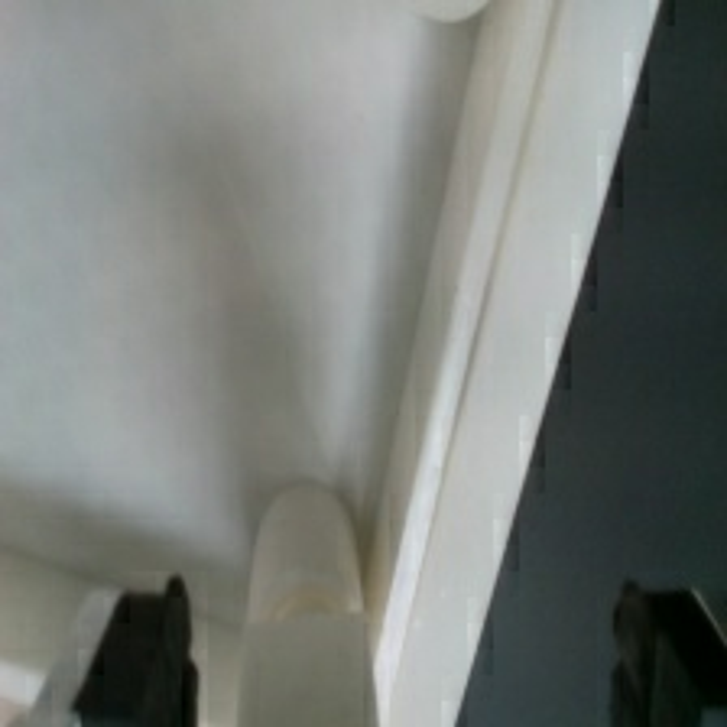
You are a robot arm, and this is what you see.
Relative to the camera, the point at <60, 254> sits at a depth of 14.0 cm.
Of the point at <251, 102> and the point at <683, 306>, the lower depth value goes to the point at <251, 102>.
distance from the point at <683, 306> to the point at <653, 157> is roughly 3.3 cm
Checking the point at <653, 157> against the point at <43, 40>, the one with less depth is the point at <43, 40>.
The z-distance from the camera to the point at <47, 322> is 14.6 cm.
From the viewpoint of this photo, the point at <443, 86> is 13.6 cm away.
